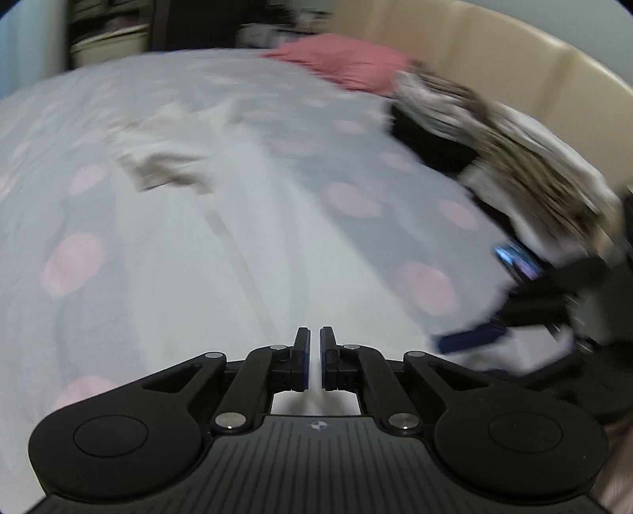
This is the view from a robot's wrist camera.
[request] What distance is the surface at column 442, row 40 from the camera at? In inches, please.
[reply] roughly 35.9 in
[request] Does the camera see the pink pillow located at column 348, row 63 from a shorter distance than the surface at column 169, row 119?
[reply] nope
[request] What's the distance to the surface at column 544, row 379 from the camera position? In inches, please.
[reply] roughly 4.7 in
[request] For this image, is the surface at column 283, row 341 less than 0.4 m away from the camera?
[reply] yep
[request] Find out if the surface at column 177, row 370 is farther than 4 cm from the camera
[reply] yep
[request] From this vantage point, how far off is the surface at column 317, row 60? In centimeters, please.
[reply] roughly 100.6 cm
